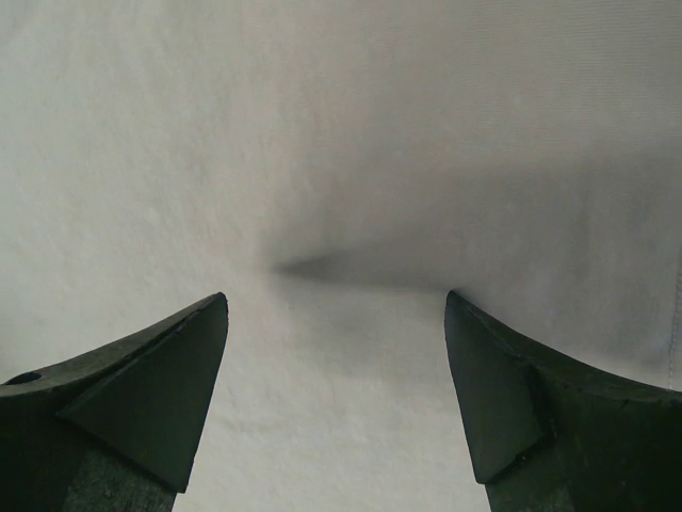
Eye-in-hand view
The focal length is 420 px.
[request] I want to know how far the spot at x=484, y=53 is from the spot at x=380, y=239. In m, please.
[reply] 0.066 m
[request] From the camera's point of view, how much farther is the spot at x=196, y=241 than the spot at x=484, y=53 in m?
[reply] 0.059 m
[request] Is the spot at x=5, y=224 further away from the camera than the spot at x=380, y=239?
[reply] Yep
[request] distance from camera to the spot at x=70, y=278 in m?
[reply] 0.208 m
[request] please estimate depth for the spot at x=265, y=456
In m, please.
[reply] 0.223 m
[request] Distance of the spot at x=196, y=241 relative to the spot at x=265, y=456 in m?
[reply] 0.125 m
